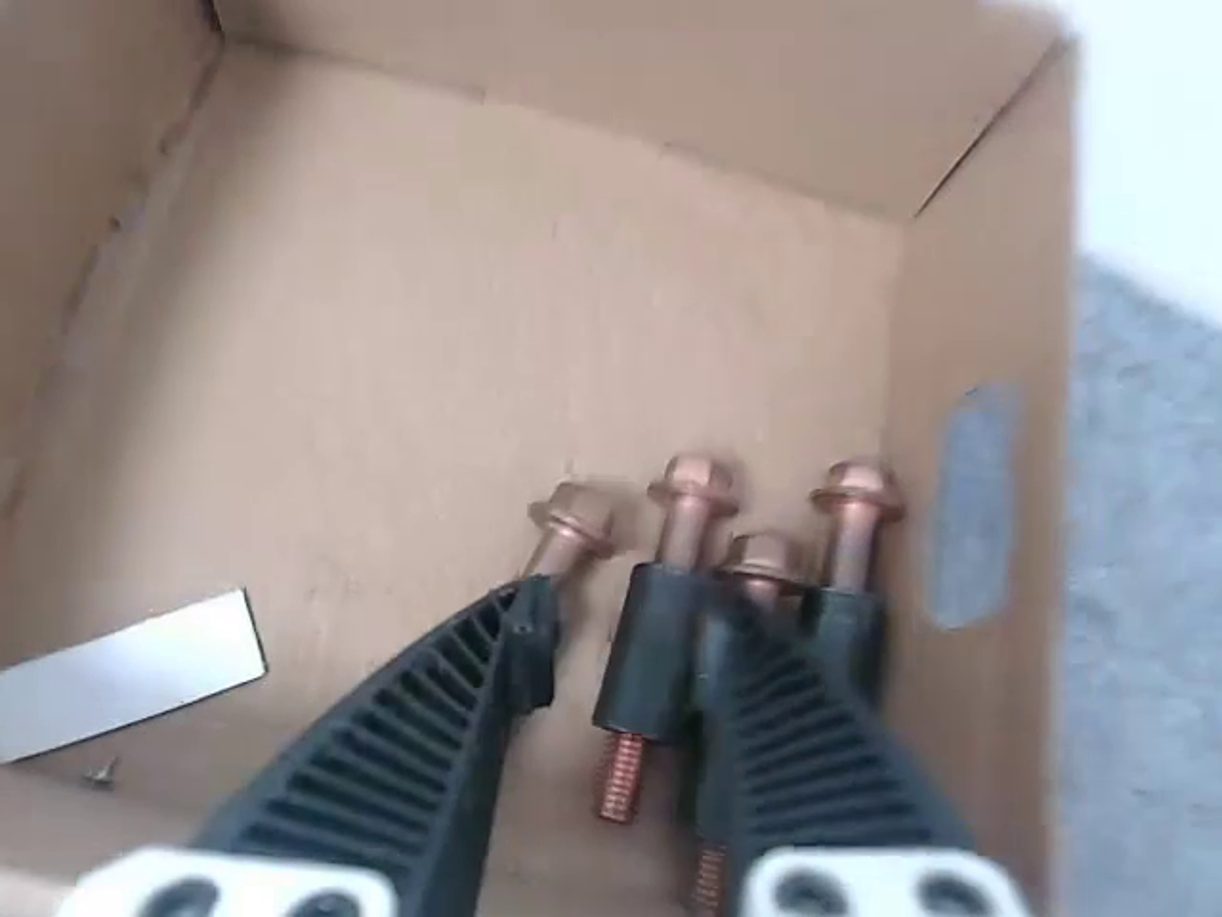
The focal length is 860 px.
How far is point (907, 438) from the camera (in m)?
0.199
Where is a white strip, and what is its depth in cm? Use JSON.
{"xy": [126, 673], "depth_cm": 16.5}
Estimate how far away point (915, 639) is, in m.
0.177
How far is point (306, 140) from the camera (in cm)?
20.3
